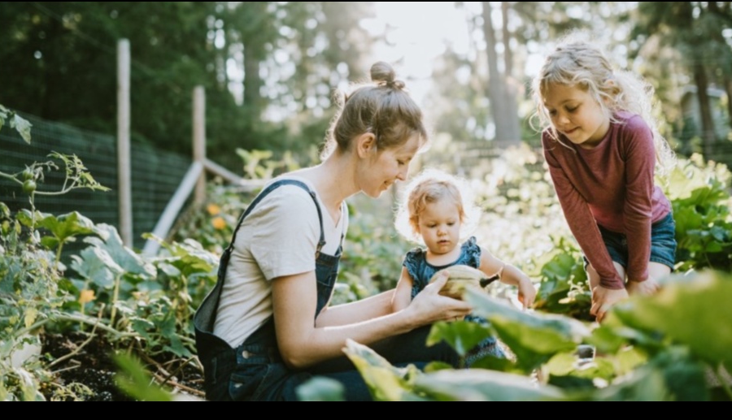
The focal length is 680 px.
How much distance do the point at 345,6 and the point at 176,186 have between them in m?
14.7

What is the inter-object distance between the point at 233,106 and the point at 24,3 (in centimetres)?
487

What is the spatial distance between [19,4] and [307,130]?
7477mm

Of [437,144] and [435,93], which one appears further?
[435,93]

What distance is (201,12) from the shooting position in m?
15.9

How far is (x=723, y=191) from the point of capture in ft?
11.0

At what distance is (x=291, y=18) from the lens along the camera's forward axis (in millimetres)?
19154

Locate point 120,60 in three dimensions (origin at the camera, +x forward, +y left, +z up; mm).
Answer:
(5266, 1903, 1161)

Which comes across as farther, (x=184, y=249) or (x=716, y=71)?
(x=716, y=71)

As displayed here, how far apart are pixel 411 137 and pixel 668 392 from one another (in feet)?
4.56

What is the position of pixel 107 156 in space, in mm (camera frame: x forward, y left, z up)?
(5751, 2190, 455)

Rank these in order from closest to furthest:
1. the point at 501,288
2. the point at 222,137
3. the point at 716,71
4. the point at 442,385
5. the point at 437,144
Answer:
the point at 442,385, the point at 501,288, the point at 437,144, the point at 222,137, the point at 716,71

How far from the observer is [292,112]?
21.5m

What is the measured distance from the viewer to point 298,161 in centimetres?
1348

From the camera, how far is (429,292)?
1758mm

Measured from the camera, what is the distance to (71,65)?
1422 centimetres

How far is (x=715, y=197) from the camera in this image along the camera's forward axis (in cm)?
328

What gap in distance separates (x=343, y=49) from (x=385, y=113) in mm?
19904

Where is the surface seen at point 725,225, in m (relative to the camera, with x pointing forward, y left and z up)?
(2.95, -1.57, -0.07)

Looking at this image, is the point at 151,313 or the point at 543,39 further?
the point at 543,39

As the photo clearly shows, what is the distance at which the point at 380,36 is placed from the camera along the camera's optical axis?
22.3 m

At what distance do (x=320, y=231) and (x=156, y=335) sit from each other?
1228 mm

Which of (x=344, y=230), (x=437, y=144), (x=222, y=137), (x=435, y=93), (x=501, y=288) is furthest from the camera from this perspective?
(x=435, y=93)
